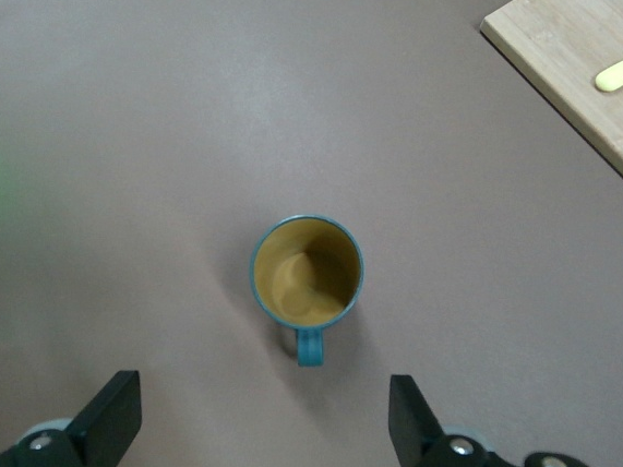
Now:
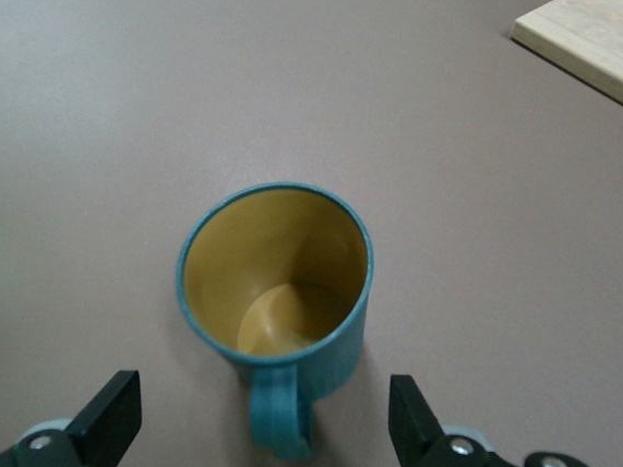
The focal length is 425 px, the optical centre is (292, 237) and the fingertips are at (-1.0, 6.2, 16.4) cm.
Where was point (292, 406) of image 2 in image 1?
[319, 348]
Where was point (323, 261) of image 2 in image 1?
[329, 245]
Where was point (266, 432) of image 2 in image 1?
[307, 361]
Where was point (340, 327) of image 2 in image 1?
[346, 310]
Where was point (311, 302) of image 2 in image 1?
[319, 266]
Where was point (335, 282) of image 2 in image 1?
[337, 257]
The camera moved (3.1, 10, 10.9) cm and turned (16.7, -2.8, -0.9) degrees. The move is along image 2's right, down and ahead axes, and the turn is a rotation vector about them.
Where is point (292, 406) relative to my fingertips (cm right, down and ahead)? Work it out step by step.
In image 1: (319, 348)
Lens distortion: small
With the camera's turn undone = (319, 348) rotated by (-16.7, 2.8, 0.9) degrees = (342, 497)
Disparity in y = 497 - 406 = 91 px
Pixels from centre = 497 - 237 = 260 px
Depth = (focal length · move down - pixels from centre · move ahead) / disparity = (425 · 10 - 260 · 10.9) / 91 = (4250 - 2834) / 91 = 1416 / 91 = 15.6 cm
Right of the camera = (x - centre x) · depth / focal length = (292 - 292) · 15.6 / 425 = 0.0 cm
Down from the camera = (y - centre y) · depth / focal length = (406 - 237) · 15.6 / 425 = 6.2 cm
From the fingertips = (right, down, depth) - fingertips = (0.0, 6.2, 15.6) - (-1.0, 6.2, 16.4) = (1.0, 0.0, -0.8) cm
Would the fingertips close on that exact spot? yes
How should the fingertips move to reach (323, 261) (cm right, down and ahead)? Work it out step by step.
In image 1: (329, 245)
Lens distortion: small
With the camera's turn undone = (329, 245) rotated by (-16.7, 2.8, 0.9) degrees = (351, 375)
Disparity in y = 375 - 261 = 114 px
Pixels from centre = 375 - 237 = 138 px
Depth = (focal length · move down - pixels from centre · move ahead) / disparity = (425 · 10 - 138 · 10.9) / 114 = (4250 - 1504.2) / 114 = 2745.8 / 114 = 24.1 cm
Right of the camera = (x - centre x) · depth / focal length = (323 - 292) · 24.1 / 425 = 1.8 cm
Down from the camera = (y - centre y) · depth / focal length = (261 - 237) · 24.1 / 425 = 1.4 cm
From the fingertips = (right, down, depth) - fingertips = (1.8, 1.4, 24.1) - (-1.0, 6.2, 16.4) = (2.8, -4.8, 7.7) cm
Would the fingertips close on that exact spot? no
